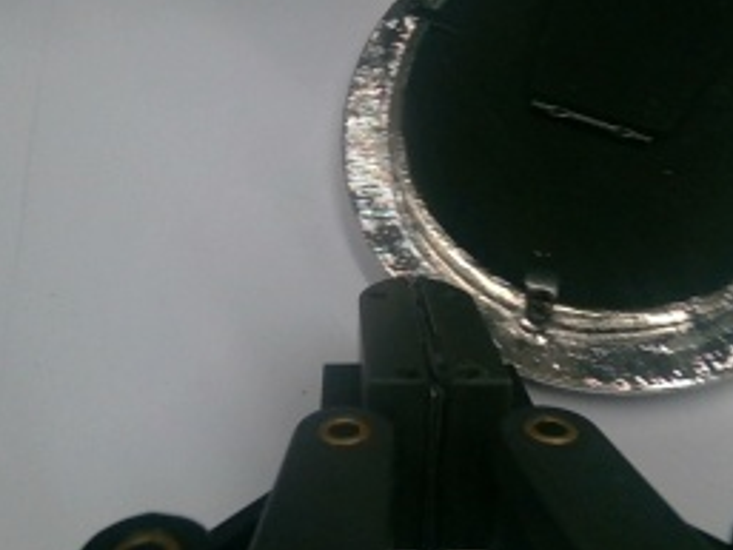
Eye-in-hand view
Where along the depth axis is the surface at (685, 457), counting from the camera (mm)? 111 millimeters.
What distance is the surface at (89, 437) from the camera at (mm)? 110 millimeters.
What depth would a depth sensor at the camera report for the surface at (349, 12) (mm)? 183 millimeters.
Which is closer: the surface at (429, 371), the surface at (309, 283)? The surface at (429, 371).
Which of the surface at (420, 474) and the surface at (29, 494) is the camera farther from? The surface at (29, 494).
